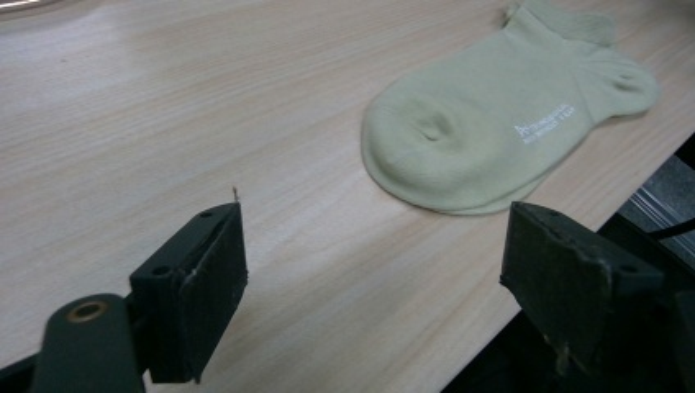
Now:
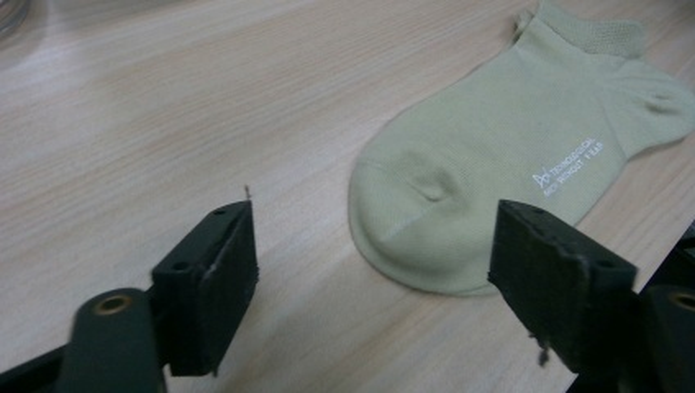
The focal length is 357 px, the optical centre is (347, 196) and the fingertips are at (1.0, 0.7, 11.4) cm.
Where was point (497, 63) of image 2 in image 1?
[488, 41]
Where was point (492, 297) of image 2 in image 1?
[480, 215]
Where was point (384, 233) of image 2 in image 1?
[391, 156]
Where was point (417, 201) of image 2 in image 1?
[419, 138]
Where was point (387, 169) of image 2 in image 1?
[395, 112]
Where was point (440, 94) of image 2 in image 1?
[439, 61]
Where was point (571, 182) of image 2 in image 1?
[547, 136]
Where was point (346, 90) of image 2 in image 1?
[360, 54]
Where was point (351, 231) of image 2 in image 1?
[363, 158]
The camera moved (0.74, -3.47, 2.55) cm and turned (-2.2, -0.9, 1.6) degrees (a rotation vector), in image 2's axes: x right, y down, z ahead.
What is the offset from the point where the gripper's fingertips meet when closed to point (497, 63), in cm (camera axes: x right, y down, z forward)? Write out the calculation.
Same point in image 1: (488, 41)
Lens distortion: small
Corrected for the turn = (488, 41) rotated by (2.2, 0.9, -1.6) degrees = (492, 19)
Parallax in y = 19 - 63 = -44 px
Pixels from centre = 19 - 196 = -177 px
Depth = (focal length * move down - pixels from centre * move ahead) / parallax = (357 * (-3.47) - (-177) * 2.55) / (-44) = (-1238.79 - (-451.35)) / (-44) = -787.44 / (-44) = 17.9 cm
Right of the camera ~ 7.6 cm
Down from the camera ~ -6.8 cm
From the fingertips = (right, down, depth) - fingertips = (7.6, -6.8, 17.9) - (1.0, 0.7, 11.4) = (6.6, -7.5, 6.5) cm
Between the fingers? no
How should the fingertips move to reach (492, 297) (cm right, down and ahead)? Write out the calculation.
Same point in image 1: (480, 215)
Lens distortion: small
Corrected for the turn = (480, 215) rotated by (2.2, 0.9, -1.6) degrees = (487, 198)
Parallax in y = 198 - 297 = -99 px
Pixels from centre = 198 - 196 = 2 px
Depth = (focal length * move down - pixels from centre * move ahead) / parallax = (357 * (-3.47) - 2 * 2.55) / (-99) = (-1238.79 - 5.1) / (-99) = -1243.89 / (-99) = 12.6 cm
Right of the camera = (x - centre x) * depth / focal length = (492 - 347) * 12.6 / 357 = 5.1 cm
Down from the camera = (y - centre y) * depth / focal length = (297 - 196) * 12.6 / 357 = 3.6 cm
From the fingertips = (right, down, depth) - fingertips = (5.1, 3.6, 12.6) - (1.0, 0.7, 11.4) = (4.1, 2.9, 1.2) cm
Between the fingers? no
